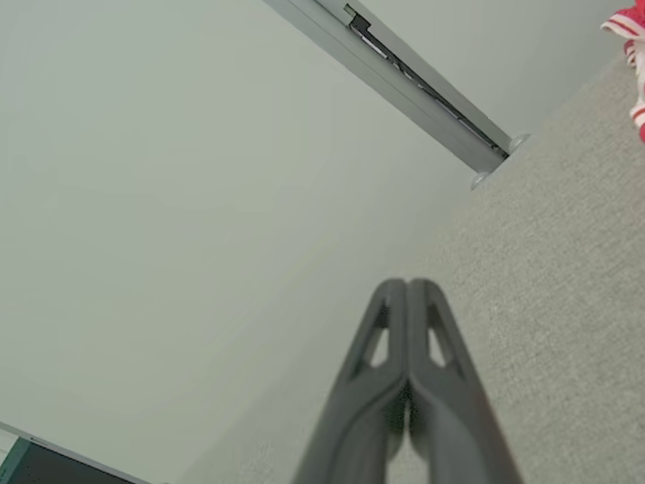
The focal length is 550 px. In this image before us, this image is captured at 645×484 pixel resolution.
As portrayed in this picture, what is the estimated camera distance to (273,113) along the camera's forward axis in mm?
710

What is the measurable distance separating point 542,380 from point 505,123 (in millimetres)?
513

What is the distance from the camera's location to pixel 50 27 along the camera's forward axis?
694mm

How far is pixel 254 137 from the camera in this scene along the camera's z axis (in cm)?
73.2

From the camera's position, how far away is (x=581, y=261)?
24.4 cm

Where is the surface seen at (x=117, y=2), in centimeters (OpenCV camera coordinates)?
(-22.5, -26.7, 66.5)

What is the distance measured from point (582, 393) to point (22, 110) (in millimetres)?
770

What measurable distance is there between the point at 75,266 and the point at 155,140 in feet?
0.89

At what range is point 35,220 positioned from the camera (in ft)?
2.82

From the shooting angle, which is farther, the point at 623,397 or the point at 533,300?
the point at 533,300

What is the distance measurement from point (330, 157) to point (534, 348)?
527 mm

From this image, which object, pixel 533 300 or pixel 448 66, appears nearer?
pixel 533 300

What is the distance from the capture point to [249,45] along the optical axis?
2.192 ft

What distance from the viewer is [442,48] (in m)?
0.63

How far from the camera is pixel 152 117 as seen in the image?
73.8 cm

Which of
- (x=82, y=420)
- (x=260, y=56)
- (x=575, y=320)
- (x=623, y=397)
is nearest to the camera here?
(x=623, y=397)

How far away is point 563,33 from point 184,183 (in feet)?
1.70

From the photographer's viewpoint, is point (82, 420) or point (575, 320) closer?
point (575, 320)

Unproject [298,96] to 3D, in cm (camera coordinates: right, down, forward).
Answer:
(-2.6, -17.7, 69.3)

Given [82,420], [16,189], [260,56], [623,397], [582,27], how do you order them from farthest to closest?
[82,420], [16,189], [260,56], [582,27], [623,397]

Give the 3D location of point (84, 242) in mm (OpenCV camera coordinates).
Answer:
(-344, 1, 872)

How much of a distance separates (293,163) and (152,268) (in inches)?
11.61

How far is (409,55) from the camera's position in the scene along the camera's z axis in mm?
644
